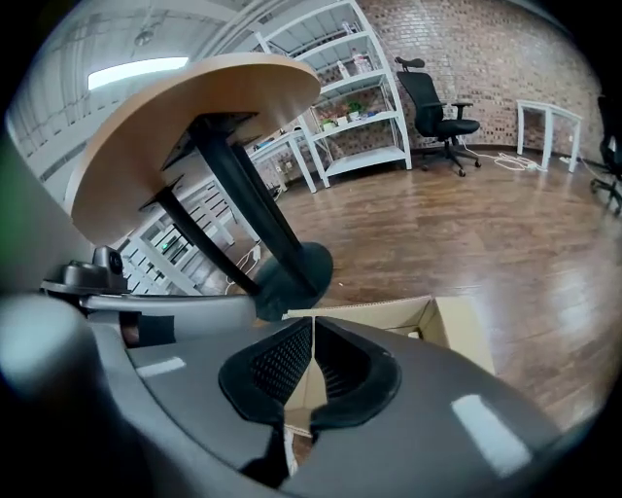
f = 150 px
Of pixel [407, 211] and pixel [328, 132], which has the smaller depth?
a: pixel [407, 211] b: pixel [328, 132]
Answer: a
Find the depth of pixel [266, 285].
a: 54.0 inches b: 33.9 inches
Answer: b
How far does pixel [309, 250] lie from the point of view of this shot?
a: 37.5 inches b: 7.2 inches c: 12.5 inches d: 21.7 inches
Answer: a
